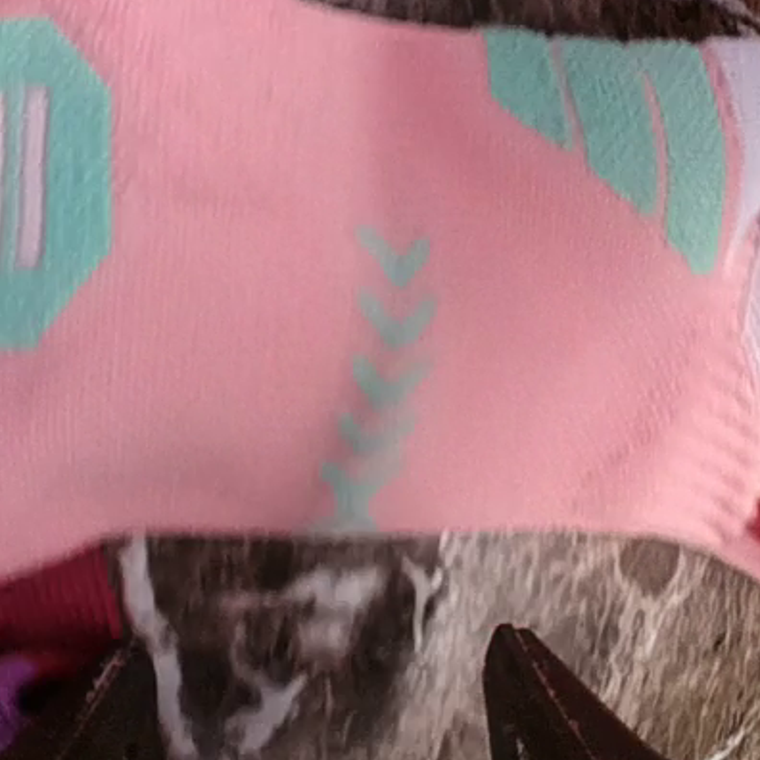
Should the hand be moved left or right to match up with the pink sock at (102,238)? left
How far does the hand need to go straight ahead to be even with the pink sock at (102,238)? 1.8 cm
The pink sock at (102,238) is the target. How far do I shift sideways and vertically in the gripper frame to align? 3.0 cm to the left, 6.2 cm up
